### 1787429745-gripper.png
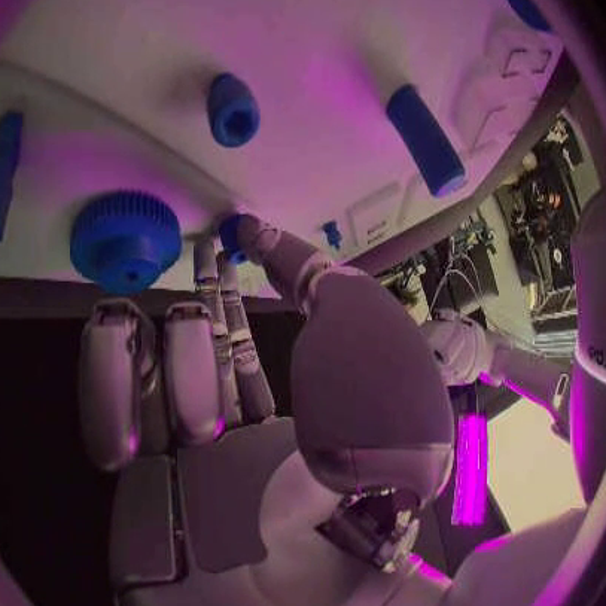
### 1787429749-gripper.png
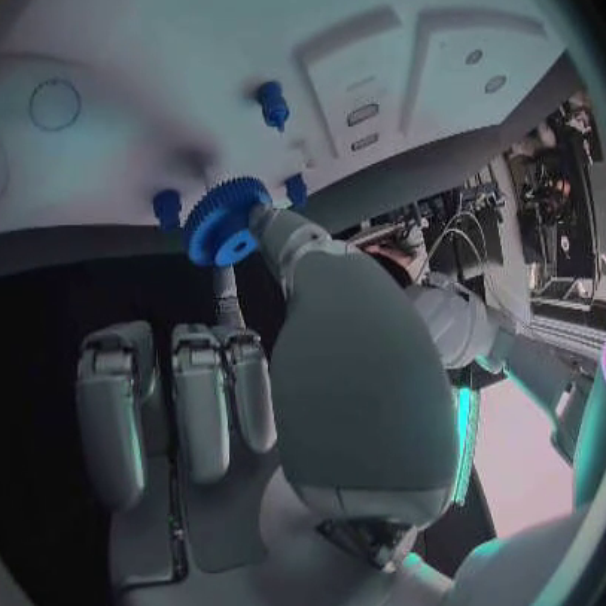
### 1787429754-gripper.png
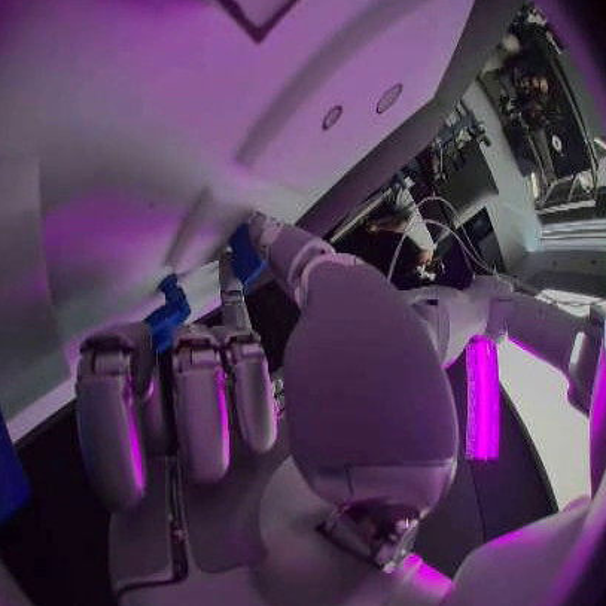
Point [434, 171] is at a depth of 60 cm.
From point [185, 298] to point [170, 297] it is 1 cm.
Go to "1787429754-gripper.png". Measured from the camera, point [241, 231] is 12 cm away.
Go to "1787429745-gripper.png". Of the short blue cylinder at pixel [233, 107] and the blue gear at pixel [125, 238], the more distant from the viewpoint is the blue gear.
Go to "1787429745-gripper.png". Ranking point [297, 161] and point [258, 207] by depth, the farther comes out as point [258, 207].
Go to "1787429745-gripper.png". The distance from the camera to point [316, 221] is 17 cm.
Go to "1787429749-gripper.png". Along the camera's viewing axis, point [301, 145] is 14 cm out.
